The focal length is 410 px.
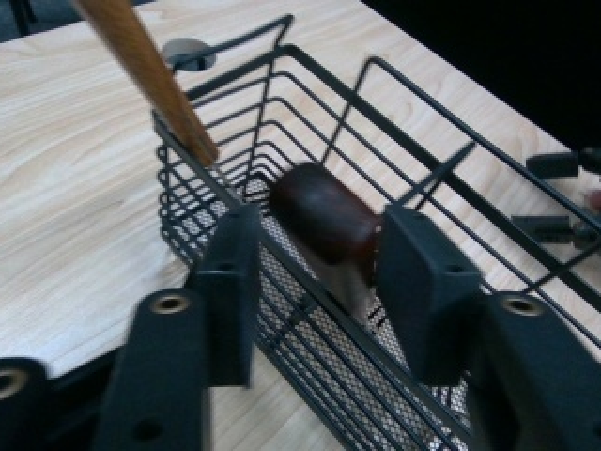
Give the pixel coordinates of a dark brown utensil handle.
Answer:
(312, 226)

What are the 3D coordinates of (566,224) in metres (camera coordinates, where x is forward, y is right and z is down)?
(0.311, 0.198, -0.001)

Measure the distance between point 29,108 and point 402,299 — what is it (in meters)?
0.320

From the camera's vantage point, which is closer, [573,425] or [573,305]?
[573,425]

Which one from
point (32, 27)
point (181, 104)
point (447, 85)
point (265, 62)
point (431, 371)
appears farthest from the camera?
point (32, 27)

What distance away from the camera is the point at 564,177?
37.4 cm

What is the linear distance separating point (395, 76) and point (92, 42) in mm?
303

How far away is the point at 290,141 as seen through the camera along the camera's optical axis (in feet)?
1.115

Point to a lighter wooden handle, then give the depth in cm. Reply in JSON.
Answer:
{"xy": [149, 76], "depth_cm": 11.2}

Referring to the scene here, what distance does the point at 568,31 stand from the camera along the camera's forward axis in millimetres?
831

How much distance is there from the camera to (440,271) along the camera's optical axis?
77mm

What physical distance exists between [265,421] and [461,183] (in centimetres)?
15.9

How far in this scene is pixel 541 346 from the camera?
63 mm

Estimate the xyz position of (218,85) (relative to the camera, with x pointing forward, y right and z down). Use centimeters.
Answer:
(18.3, -3.7, -6.3)

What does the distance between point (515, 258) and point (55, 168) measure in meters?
0.352

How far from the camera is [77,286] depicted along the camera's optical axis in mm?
234

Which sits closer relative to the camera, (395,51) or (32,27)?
(395,51)

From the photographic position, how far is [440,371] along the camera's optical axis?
0.083 meters

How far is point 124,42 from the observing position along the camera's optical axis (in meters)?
0.099
